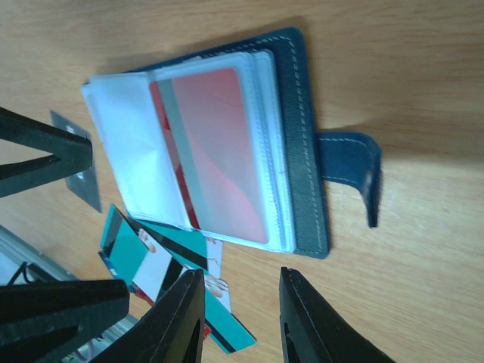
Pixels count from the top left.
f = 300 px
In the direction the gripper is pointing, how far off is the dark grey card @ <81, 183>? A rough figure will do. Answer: Approximately 0.17 m.
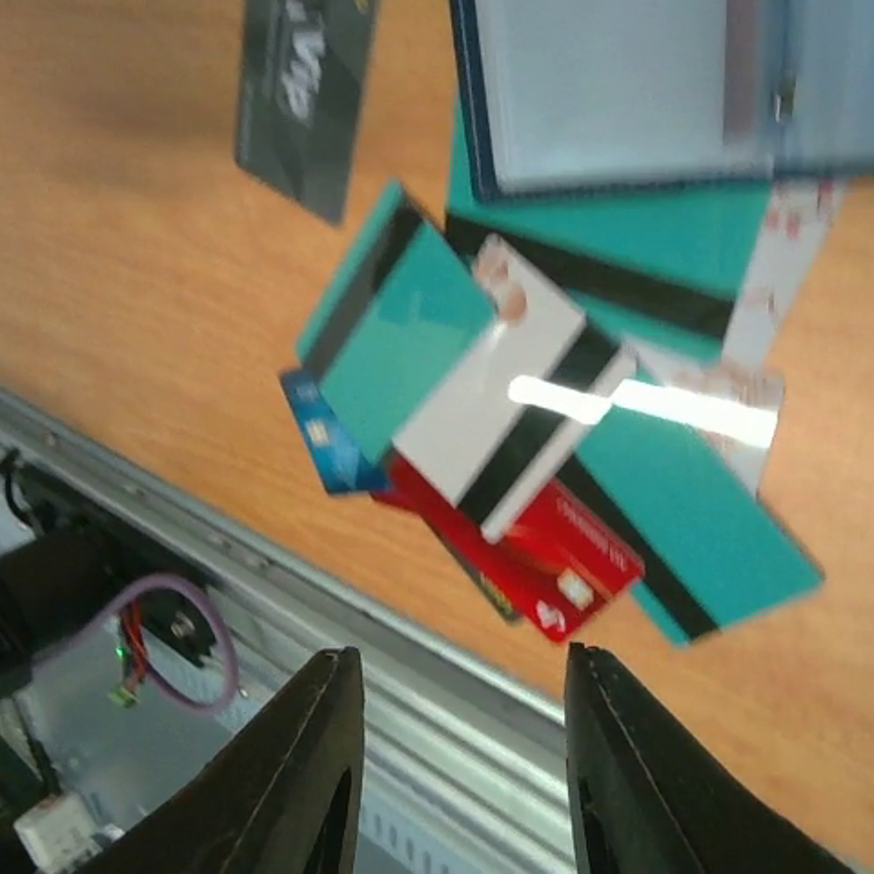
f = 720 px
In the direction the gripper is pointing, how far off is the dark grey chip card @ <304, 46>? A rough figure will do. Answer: Approximately 0.17 m.
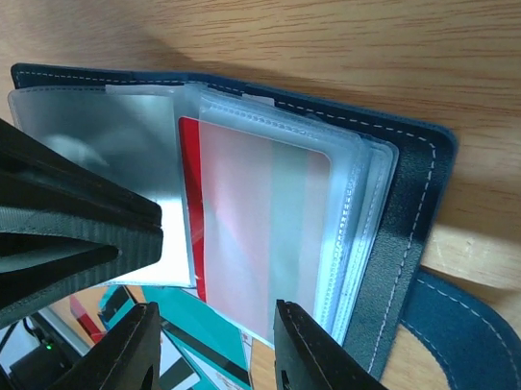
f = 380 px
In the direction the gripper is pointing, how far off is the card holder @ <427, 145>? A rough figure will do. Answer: Approximately 0.01 m.
